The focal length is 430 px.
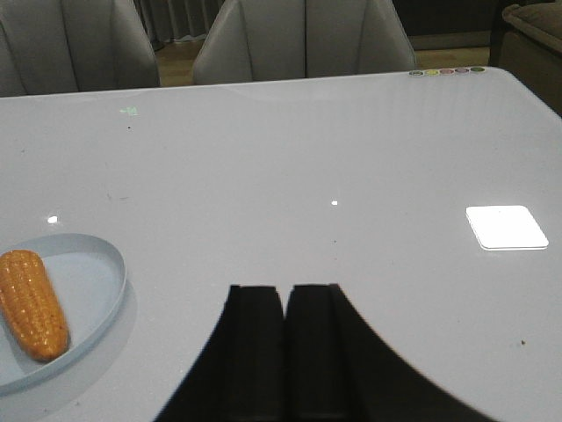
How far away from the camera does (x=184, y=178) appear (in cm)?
58.2

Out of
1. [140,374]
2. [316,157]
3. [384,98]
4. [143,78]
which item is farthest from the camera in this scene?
[143,78]

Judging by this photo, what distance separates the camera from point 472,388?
0.313 m

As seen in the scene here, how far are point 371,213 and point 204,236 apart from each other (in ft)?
0.618

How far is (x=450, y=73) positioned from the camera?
32.16 inches

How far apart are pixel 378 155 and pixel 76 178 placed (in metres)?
0.419

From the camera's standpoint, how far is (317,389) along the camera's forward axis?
0.078 metres

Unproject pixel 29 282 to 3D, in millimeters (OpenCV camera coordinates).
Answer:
(-218, 72, 383)

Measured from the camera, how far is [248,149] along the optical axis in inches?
25.04

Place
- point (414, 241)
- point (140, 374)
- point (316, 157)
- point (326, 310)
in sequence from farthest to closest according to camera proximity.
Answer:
point (316, 157), point (414, 241), point (140, 374), point (326, 310)

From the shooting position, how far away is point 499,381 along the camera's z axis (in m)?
0.315

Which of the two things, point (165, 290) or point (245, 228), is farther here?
point (245, 228)

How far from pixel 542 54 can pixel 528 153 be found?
969 millimetres

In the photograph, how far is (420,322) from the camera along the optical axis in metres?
0.363

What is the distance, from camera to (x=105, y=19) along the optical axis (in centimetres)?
109.1

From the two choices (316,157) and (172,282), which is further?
(316,157)

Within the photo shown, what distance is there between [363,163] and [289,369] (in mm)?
513

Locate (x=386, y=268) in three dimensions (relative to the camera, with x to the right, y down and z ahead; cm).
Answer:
(10.4, 6.5, 41.6)

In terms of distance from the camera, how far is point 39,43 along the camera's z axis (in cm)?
112.5

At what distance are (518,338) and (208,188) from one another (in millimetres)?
373

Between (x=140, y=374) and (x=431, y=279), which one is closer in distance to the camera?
(x=140, y=374)

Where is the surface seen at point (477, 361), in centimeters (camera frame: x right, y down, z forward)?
(15.1, 12.2, 33.0)

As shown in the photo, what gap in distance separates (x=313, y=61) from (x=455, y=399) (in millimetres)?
1008
